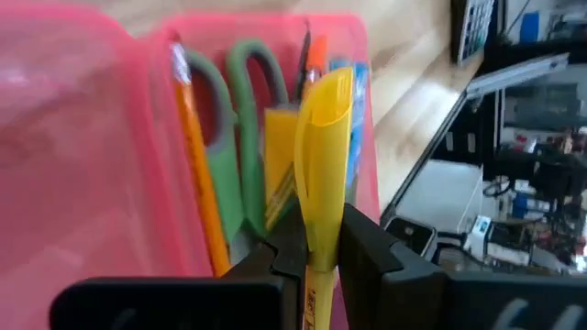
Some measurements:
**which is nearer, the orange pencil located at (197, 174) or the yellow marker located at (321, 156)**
the yellow marker

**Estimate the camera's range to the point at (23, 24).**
97 millimeters

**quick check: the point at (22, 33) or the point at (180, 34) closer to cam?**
the point at (22, 33)

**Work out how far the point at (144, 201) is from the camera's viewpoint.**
134 millimeters

